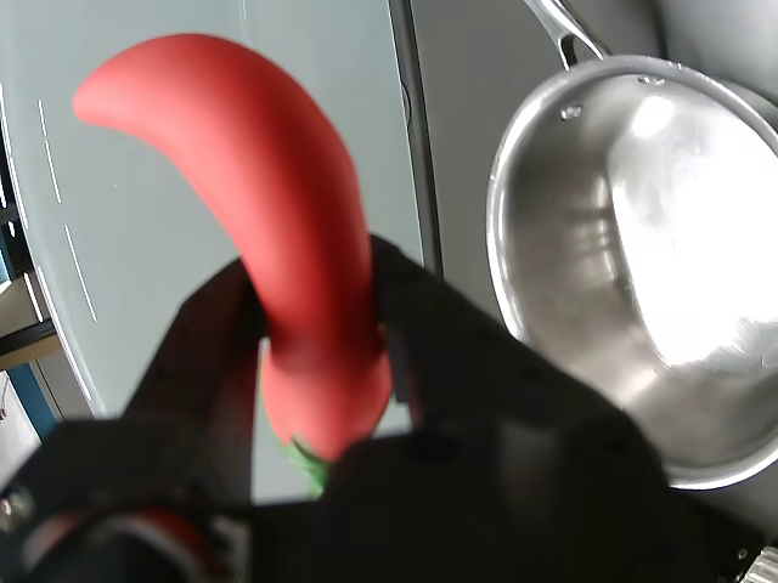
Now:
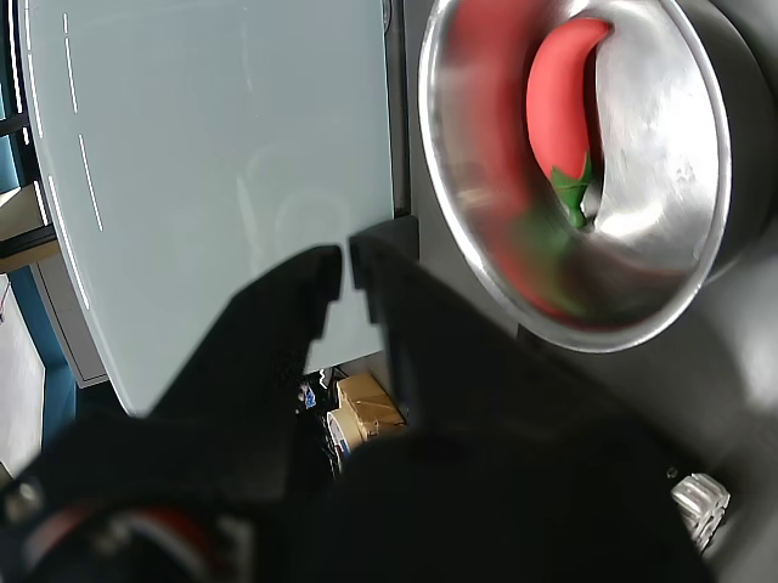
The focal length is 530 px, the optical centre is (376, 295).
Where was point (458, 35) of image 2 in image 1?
[525, 158]
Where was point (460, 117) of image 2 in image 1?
[528, 246]
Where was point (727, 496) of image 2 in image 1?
out of view
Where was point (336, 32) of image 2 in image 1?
[354, 133]
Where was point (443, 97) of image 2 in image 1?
[510, 228]
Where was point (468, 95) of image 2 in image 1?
[534, 221]
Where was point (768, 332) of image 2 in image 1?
out of view
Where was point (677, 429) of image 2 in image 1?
[742, 511]
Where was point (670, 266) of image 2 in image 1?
[739, 375]
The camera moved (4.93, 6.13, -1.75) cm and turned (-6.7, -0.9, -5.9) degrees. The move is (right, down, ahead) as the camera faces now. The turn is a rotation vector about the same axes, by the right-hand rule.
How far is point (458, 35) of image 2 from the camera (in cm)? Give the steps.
In image 1: (525, 158)
Lens distortion: too large to triangulate
Estimated depth ≈ 29.8 cm
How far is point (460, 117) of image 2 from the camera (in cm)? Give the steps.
In image 1: (528, 246)
Lens distortion: too large to triangulate
Estimated depth ≈ 33.1 cm
